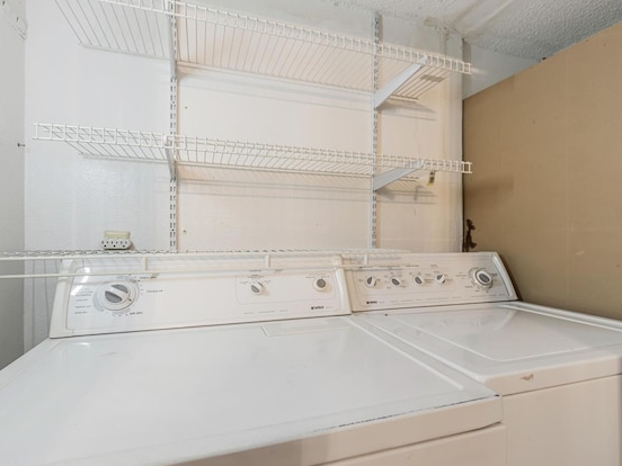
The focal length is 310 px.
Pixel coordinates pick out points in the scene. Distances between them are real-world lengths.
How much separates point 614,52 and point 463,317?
39.3 inches

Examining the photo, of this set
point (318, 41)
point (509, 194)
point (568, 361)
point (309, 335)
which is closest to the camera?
point (568, 361)

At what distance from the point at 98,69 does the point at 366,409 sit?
1367 millimetres

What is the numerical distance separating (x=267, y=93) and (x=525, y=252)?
1265 millimetres

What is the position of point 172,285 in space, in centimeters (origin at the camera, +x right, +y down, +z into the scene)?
(-40, 15, 90)

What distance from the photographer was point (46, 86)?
1066 millimetres

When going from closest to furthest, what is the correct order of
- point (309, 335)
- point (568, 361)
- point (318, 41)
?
1. point (568, 361)
2. point (309, 335)
3. point (318, 41)

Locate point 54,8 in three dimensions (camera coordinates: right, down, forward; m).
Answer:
(-0.89, -0.78, 1.07)

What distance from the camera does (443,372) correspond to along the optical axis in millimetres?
603

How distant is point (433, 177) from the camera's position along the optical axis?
151 centimetres

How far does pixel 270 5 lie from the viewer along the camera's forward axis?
128 cm

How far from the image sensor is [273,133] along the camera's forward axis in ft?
4.24

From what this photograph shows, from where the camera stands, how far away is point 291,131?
1314 mm

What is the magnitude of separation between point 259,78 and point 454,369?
1237 millimetres

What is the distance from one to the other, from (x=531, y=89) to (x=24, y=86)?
188 centimetres

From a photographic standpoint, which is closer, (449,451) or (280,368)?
(449,451)

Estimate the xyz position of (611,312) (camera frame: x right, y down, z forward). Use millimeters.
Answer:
(982, 259, 1001)

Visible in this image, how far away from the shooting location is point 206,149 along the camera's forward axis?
118cm

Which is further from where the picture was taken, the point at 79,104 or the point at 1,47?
the point at 79,104

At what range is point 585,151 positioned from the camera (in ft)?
3.52

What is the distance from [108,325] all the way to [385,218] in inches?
44.7

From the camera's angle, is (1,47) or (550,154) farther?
(550,154)

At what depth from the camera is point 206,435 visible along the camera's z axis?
0.42 meters
